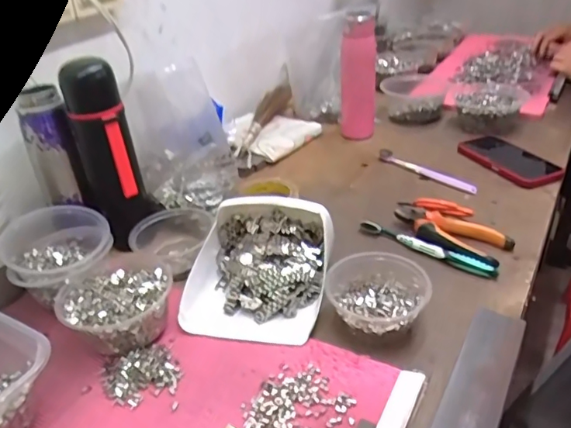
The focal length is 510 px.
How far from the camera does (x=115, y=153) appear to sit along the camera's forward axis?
2.021 feet

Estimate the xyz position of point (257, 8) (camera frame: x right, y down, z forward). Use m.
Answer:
(-0.056, -0.416, 1.022)

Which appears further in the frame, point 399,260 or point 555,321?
point 555,321

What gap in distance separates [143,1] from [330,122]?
1.383 feet

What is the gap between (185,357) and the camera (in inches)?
20.15

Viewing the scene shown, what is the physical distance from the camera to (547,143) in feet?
2.90

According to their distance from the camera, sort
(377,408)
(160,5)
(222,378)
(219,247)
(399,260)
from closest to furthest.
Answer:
1. (377,408)
2. (222,378)
3. (399,260)
4. (219,247)
5. (160,5)

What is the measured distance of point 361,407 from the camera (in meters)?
0.44

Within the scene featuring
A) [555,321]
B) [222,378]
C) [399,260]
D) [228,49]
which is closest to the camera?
[222,378]

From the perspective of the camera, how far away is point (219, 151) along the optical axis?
2.397 ft

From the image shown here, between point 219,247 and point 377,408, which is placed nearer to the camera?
point 377,408

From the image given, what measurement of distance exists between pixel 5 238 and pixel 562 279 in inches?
62.76

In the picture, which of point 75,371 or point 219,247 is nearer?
point 75,371

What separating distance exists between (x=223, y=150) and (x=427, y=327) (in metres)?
0.38

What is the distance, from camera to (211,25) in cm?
97.8

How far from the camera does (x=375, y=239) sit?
0.68 metres

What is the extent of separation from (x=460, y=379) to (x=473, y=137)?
565 mm

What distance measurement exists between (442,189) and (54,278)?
21.97 inches

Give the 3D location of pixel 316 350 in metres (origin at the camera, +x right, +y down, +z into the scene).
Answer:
(0.031, 0.137, 0.504)

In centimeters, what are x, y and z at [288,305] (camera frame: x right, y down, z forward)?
(0.3, 9.9, 55.2)

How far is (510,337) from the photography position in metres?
0.50

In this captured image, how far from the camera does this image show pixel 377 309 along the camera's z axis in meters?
0.54

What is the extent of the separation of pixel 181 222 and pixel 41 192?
0.614ft
